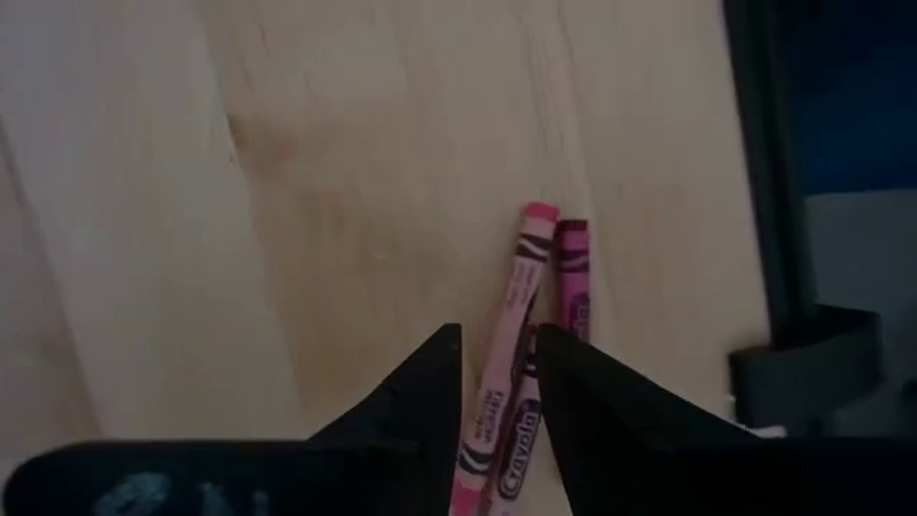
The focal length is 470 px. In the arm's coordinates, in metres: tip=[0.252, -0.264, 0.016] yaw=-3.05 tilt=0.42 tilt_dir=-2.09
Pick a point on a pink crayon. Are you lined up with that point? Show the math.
Pink crayon: pixel (505, 374)
Spot straight below the gripper: (477, 329)
Offset right in the image ≈ 0.006 m
Offset up in the image ≈ -0.013 m
Image right, in the arm's axes = (cos(yaw), sin(yaw)) = (cos(-3.05), sin(-3.05)) = (-0.996, -0.091)
Image up, in the arm's axes = (-sin(yaw), cos(yaw)) = (0.091, -0.996)
Move = offset right × image right + offset up × image up = 0.006 × (-0.996, -0.091) + (-0.013) × (0.091, -0.996) = (-0.007, 0.012) m
Target = tip + move = (0.252, -0.264) + (-0.007, 0.012) = (0.245, -0.252) m
Length of the move = √((-0.007)² + 0.012²) = 0.014 m
Lined up (within 0.02 m)? 0.014 < 0.02, so yes
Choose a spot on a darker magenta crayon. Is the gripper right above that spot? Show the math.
Darker magenta crayon: pixel (573, 273)
Spot straight below the gripper: (477, 329)
Offset right in the image ≈ 0.027 m
Offset up in the image ≈ 0.016 m
Image right, in the arm's axes = (cos(yaw), sin(yaw)) = (cos(-3.05), sin(-3.05)) = (-0.996, -0.091)
Image up, in the arm's axes = (-sin(yaw), cos(yaw)) = (0.091, -0.996)
Move = offset right × image right + offset up × image up = 0.027 × (-0.996, -0.091) + 0.016 × (0.091, -0.996) = (-0.025, -0.018) m
Target = tip + move = (0.252, -0.264) + (-0.025, -0.018) = (0.227, -0.282) m
Length of the move = √((-0.025)² + (-0.018)²) = 0.031 m
Lined up (within 0.02 m)? 0.031 ≥ 0.02, so no
